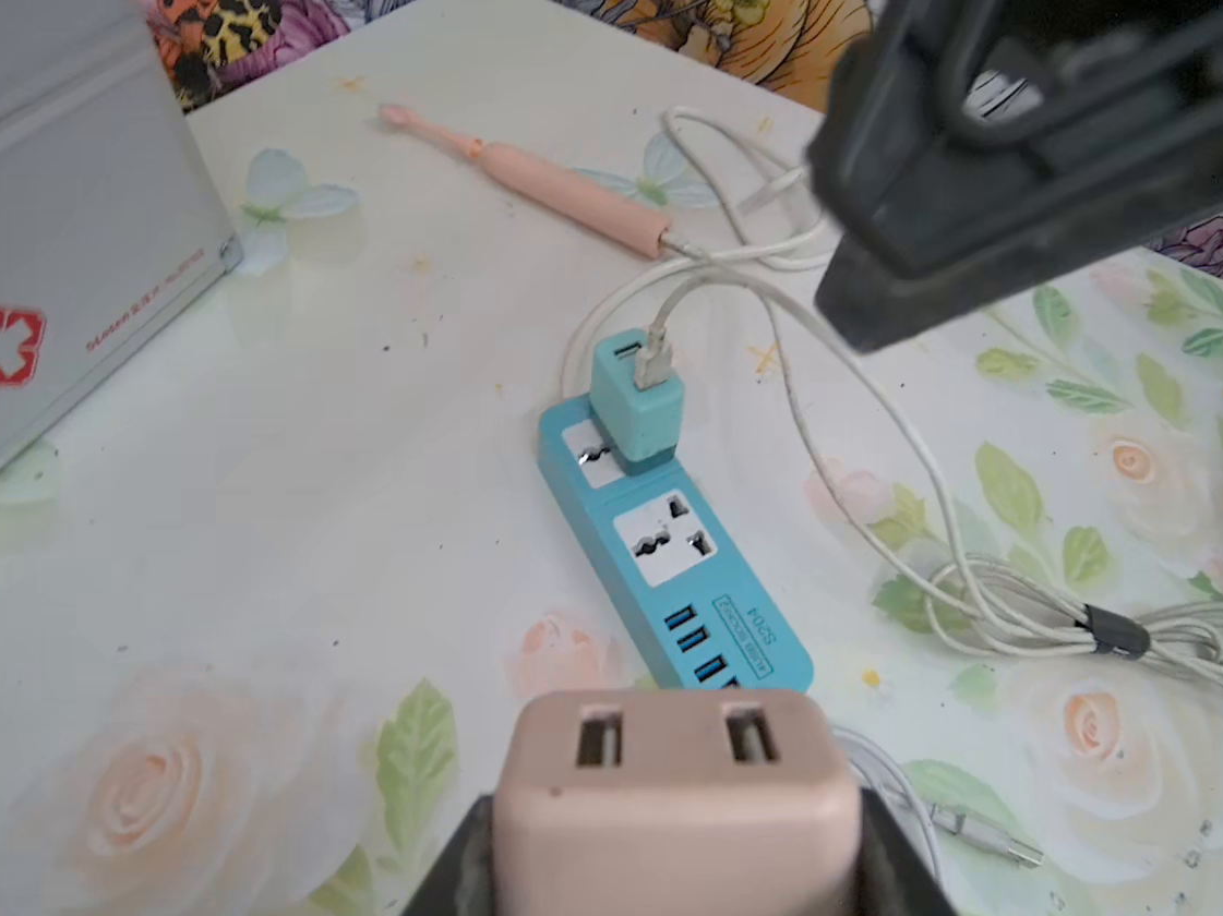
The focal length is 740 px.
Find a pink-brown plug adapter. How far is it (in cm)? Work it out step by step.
Pixel: (672, 802)
Endpoints: (495, 894), (854, 894)
Size in pixels = 854 − 495 = 359 px
Real size ≈ 3.7 cm
Depth = focal length × real size / size in pixels = 740 × 3.7 / 359 = 7.6 cm
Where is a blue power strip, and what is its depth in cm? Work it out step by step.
Pixel: (708, 628)
Endpoints: (609, 594), (718, 522)
Size in pixels = √((718 − 609)² + (594 − 522)²) = 131 px
Real size ≈ 5.4 cm
Depth = focal length × real size / size in pixels = 740 × 5.4 / 131 = 30.5 cm
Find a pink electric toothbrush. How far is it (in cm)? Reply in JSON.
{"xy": [613, 215], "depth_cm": 46.7}
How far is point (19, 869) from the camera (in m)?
0.246
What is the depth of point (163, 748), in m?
0.273
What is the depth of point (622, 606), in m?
0.315
